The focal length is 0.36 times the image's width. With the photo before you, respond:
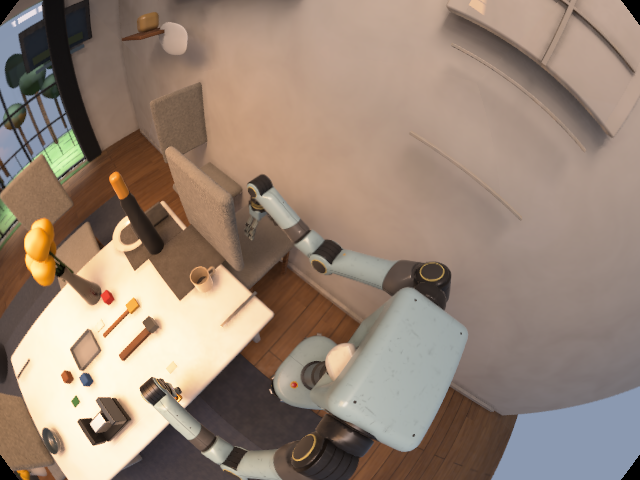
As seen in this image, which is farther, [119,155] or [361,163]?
[119,155]

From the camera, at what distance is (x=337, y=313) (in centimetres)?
175.9

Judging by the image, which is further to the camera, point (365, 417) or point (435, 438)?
point (435, 438)

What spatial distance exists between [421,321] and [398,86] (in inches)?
26.67

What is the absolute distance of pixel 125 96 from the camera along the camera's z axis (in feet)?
6.699

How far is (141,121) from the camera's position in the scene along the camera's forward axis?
7.730 feet

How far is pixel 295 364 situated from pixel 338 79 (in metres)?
1.459

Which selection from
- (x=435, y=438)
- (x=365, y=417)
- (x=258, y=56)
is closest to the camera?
(x=365, y=417)

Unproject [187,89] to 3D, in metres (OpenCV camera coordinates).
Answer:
(-0.834, -0.948, 1.079)

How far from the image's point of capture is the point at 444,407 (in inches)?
55.64

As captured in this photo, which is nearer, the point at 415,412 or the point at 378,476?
the point at 415,412

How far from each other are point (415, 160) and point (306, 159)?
52.5cm

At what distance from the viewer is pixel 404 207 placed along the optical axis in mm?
891

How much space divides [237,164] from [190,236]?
25.66 inches

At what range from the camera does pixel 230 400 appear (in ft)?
4.016

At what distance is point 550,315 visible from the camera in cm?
64.1

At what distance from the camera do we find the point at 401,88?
1.954 feet

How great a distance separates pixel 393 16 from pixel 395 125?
38.0cm

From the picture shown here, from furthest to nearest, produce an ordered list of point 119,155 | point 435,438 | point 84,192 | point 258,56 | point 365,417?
point 119,155 > point 84,192 > point 435,438 > point 258,56 > point 365,417

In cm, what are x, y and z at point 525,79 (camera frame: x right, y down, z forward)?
(54.8, -42.8, 33.4)

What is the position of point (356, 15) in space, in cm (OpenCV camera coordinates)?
(11.7, -71.7, 48.8)

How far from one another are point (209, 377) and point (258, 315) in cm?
34.5

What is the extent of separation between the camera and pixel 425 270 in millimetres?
535
